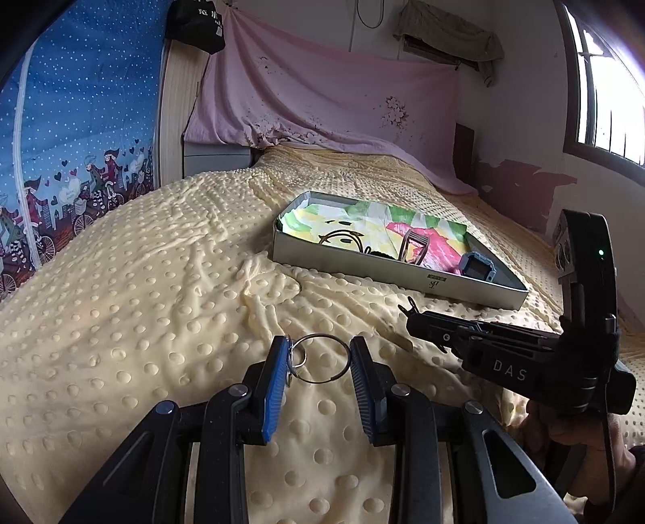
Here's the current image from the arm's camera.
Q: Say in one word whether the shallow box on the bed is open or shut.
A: Open
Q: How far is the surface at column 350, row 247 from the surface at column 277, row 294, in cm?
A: 15.2 cm
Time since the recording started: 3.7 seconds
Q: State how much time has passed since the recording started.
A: 3.7 seconds
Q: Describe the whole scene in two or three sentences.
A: A black gripper with blue pads holds a metal ring above a bed covered with a cream, dimpled blanket. A shallow grey tray with a colourful lining and a few small items sits on the bed, and a hand on the right holds another black gripper device. Behind them are a pink cloth, a blue patterned curtain and a window.
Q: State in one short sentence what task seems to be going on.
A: Small items seem to be getting moved into or out of a tray using hand-held grippers.
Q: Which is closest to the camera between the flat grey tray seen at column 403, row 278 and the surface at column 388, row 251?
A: the flat grey tray seen at column 403, row 278
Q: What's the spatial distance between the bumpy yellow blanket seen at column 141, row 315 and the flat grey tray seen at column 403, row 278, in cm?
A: 25.7 cm
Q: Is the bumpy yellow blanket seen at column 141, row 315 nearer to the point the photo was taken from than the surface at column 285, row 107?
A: yes
